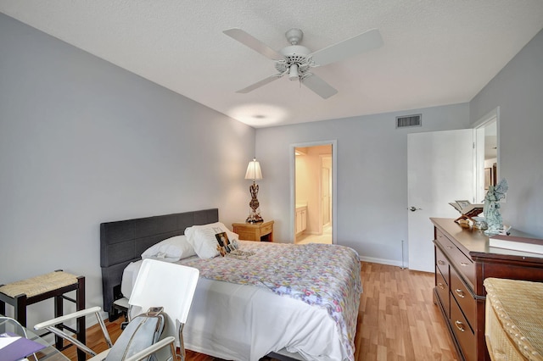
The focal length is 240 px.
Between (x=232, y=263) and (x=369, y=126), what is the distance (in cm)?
324

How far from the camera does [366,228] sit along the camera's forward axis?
420 cm

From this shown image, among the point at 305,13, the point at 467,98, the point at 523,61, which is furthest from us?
the point at 467,98

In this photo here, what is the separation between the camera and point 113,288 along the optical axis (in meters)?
2.37

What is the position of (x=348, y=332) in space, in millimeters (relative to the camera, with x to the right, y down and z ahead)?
(515, 1021, 1631)

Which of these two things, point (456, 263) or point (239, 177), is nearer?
point (456, 263)

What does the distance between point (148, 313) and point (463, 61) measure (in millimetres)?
3342

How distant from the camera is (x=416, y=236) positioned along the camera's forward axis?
12.1 feet

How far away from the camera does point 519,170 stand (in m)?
2.19

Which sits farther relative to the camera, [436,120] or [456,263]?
[436,120]

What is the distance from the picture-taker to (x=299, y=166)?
22.2ft

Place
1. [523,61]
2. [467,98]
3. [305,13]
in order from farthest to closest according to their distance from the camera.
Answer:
[467,98], [523,61], [305,13]

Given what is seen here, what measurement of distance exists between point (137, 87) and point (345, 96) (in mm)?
2579

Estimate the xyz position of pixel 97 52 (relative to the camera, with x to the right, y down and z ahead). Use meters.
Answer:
(-1.61, -1.19, 2.26)

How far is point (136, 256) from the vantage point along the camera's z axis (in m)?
2.58

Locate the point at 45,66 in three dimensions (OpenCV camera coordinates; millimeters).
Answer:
(-1860, -939, 2002)

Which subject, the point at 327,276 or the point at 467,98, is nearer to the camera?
the point at 327,276

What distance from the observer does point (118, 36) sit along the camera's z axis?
200 cm

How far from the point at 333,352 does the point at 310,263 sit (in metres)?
0.85

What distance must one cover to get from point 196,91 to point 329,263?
102 inches

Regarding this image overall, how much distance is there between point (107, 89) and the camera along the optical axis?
2.43 metres

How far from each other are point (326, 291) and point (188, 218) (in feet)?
7.10

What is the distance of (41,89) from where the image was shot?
1983mm
